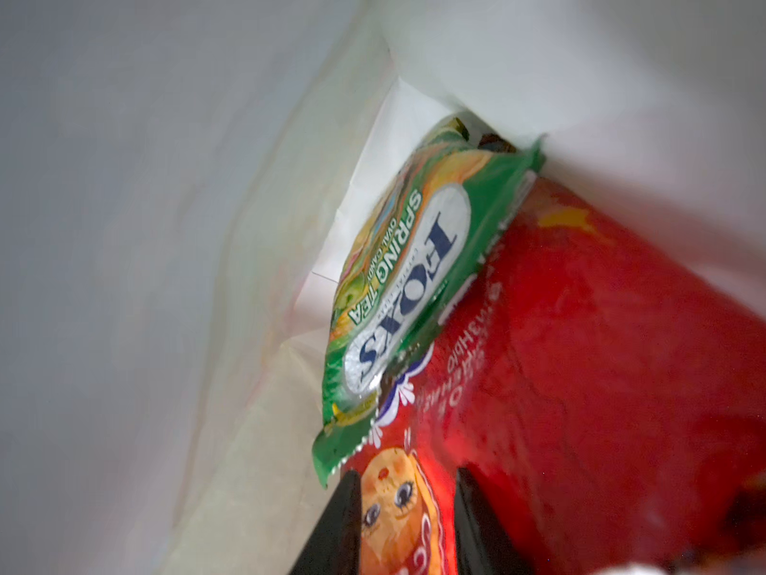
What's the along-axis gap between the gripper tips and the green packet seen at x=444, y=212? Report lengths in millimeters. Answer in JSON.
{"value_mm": 72}

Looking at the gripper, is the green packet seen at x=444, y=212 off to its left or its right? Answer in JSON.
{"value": "right"}

